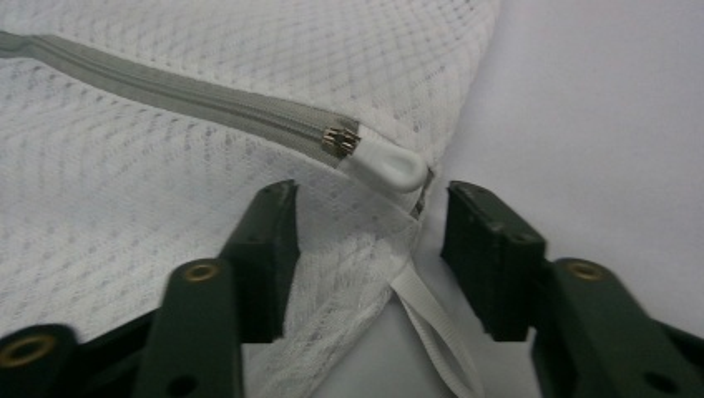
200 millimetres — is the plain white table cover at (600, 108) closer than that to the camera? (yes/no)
Yes
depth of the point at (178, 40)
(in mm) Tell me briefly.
About 141 millimetres.
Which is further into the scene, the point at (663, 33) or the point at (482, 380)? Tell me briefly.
I'd go with the point at (663, 33).
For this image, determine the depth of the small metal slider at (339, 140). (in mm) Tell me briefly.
The small metal slider at (339, 140) sits about 100 millimetres away.
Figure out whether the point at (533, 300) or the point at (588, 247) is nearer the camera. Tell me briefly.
The point at (533, 300) is the nearer one.
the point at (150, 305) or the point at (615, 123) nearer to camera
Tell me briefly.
The point at (150, 305) sits closer.
